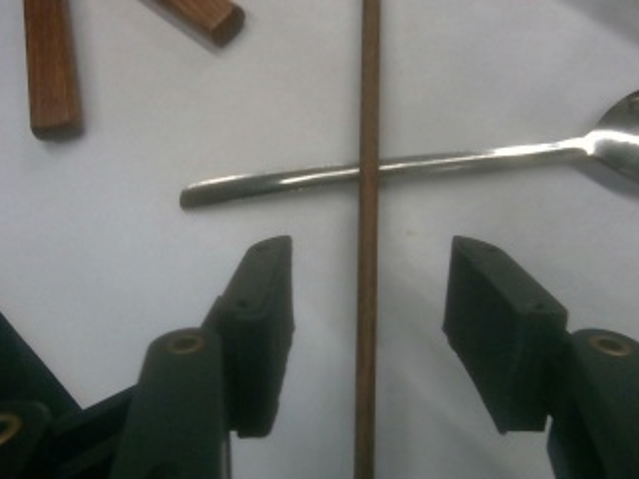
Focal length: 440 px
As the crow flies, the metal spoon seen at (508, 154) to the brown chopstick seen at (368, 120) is 47mm.
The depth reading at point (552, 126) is 141mm.
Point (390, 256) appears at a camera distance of 137mm.
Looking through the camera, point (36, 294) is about 150mm away.
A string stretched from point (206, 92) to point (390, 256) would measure 91mm.
